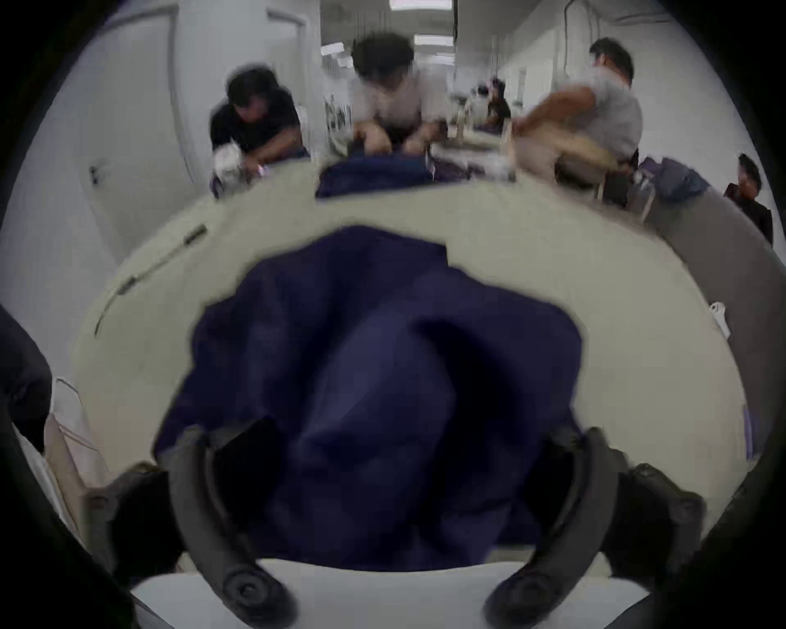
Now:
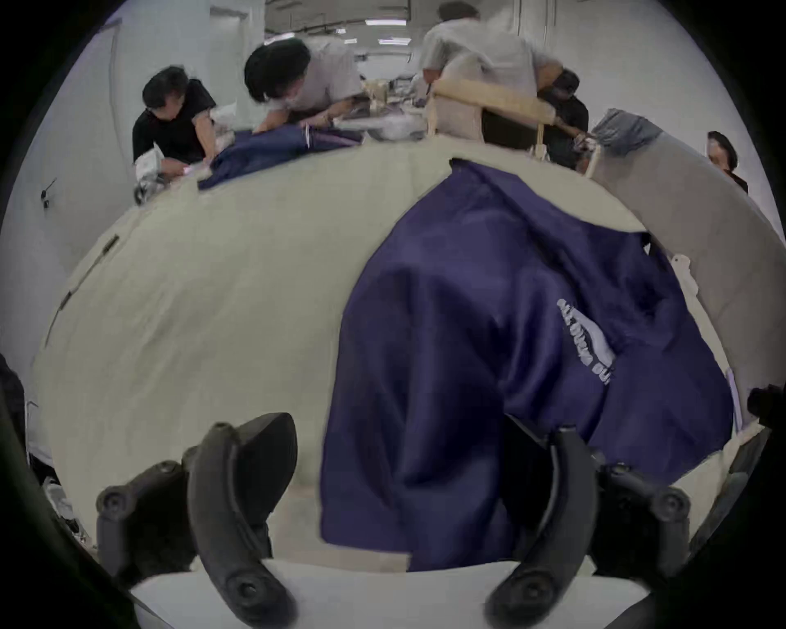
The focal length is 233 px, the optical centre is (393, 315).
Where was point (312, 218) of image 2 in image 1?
[491, 268]
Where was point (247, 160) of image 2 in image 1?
[369, 178]
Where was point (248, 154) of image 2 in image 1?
[373, 174]
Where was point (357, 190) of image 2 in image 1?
[508, 242]
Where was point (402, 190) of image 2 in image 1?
[540, 247]
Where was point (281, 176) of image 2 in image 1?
[419, 206]
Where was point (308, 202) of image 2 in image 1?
[475, 247]
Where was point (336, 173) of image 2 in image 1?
[476, 216]
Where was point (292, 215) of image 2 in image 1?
[469, 259]
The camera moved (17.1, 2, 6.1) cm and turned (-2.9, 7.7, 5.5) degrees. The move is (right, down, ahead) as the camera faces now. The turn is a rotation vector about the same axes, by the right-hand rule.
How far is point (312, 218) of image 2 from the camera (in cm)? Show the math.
Match in image 1: (491, 268)
Lens distortion: too large to triangulate
Depth by eye: about 23.5 cm
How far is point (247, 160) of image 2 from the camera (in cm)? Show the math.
Match in image 1: (369, 178)
Lens distortion: too large to triangulate
Depth by eye: about 36.0 cm
